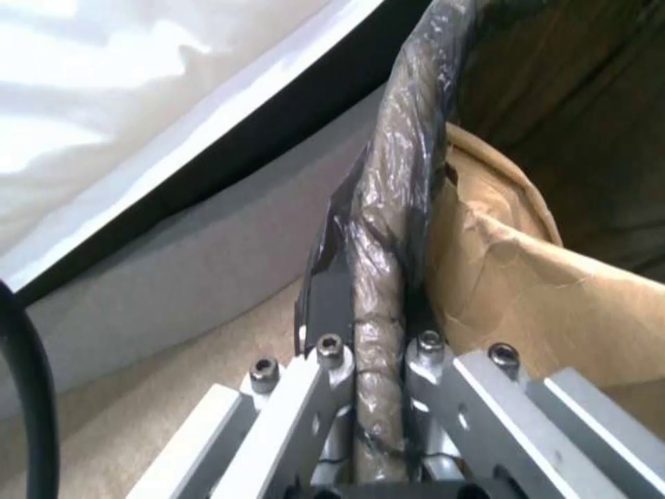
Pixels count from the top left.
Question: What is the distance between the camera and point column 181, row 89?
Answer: The depth is 39.3 centimeters.

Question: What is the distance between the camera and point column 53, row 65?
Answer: The depth is 32.9 centimeters.

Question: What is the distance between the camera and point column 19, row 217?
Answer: The depth is 38.9 centimeters.

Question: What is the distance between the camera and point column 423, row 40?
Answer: The depth is 13.1 centimeters.

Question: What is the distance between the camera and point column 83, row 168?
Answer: The depth is 39.2 centimeters.

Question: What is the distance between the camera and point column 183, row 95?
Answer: The depth is 39.8 centimeters.

